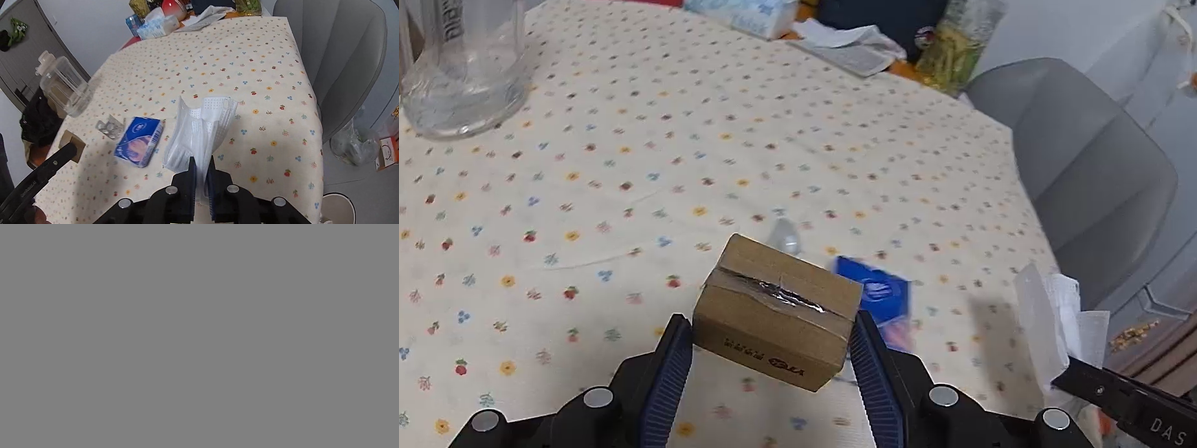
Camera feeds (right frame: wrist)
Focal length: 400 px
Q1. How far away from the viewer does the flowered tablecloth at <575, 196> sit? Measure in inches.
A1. 9.0

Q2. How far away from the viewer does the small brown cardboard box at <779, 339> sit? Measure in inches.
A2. 4.3

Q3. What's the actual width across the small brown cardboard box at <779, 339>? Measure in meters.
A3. 0.045

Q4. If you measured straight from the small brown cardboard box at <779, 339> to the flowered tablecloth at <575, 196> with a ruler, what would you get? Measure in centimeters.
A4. 17.7

